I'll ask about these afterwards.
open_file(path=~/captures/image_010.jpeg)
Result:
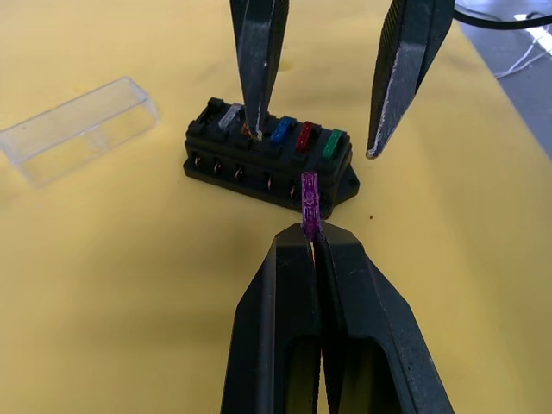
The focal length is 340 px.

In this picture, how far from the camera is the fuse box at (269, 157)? 6.9 inches.
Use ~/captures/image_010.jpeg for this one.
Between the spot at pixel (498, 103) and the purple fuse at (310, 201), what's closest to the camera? The purple fuse at (310, 201).
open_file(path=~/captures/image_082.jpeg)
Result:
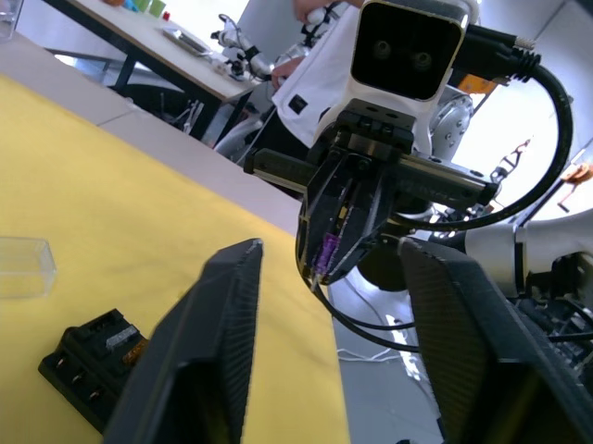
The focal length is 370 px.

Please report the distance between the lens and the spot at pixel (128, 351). 8.3 inches.
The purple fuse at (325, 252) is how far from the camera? 4.8 inches.
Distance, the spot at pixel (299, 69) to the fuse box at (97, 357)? 41.0 inches.
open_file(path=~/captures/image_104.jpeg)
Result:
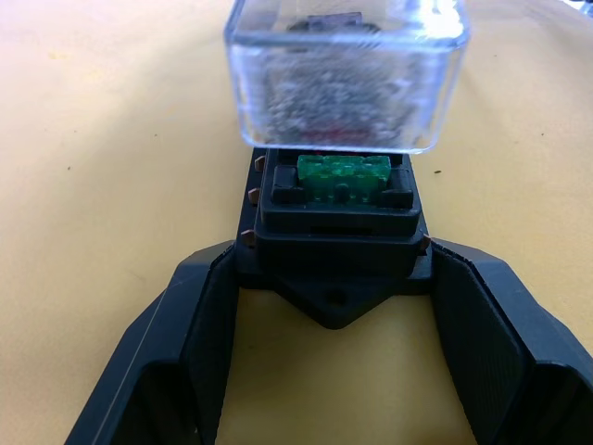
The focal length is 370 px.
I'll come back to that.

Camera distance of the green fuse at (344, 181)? 3.3 inches.
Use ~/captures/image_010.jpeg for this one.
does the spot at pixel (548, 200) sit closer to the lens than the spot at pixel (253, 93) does No.
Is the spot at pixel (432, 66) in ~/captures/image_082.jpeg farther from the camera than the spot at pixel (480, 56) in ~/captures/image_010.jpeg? No.
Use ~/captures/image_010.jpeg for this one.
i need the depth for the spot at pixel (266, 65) 3.8 inches.
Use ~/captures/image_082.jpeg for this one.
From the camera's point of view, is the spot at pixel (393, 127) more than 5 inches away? Yes.
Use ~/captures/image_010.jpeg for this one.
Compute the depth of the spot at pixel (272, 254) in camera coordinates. 3.0 inches.
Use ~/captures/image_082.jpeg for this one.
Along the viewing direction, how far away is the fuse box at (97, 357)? 7.8 inches.
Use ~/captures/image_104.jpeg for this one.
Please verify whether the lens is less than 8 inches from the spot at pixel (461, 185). Yes.
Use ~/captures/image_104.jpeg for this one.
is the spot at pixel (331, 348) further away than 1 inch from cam Yes.
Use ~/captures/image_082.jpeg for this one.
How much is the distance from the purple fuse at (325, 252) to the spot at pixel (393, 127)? 3.0 inches.
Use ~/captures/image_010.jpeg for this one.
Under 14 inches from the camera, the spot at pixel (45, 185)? Yes.
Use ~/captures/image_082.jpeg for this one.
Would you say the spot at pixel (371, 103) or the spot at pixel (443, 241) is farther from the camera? The spot at pixel (443, 241).
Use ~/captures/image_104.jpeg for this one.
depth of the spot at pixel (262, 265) 3.4 inches.
